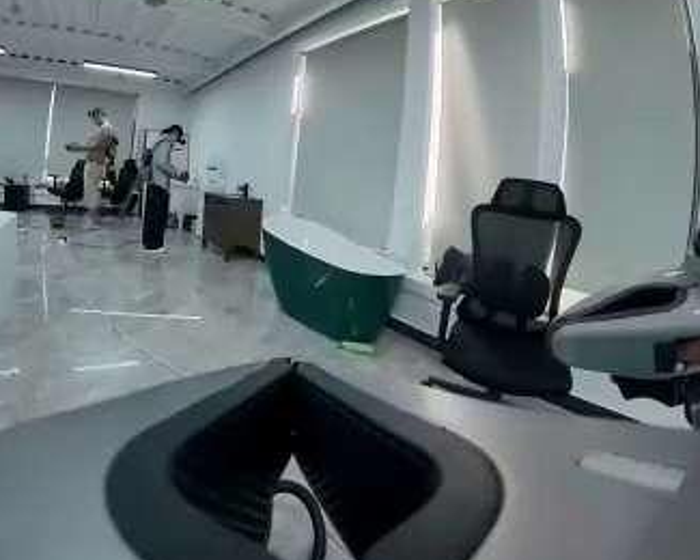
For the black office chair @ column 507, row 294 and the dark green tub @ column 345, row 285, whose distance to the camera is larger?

dark green tub

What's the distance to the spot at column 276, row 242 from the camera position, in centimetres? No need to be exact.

234

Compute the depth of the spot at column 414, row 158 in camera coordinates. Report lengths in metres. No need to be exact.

2.32

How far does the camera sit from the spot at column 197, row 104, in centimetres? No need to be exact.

467

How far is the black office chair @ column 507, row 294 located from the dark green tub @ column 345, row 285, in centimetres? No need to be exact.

92

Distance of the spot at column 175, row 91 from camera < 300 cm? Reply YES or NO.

NO.

